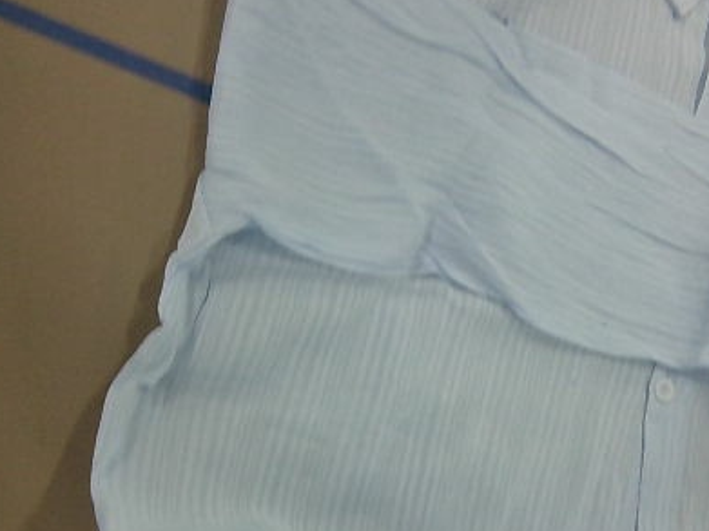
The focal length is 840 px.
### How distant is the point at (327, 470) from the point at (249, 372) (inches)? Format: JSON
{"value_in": 2.3}

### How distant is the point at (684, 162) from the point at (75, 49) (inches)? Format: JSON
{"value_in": 13.1}

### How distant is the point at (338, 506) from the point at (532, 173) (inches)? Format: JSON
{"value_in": 8.0}

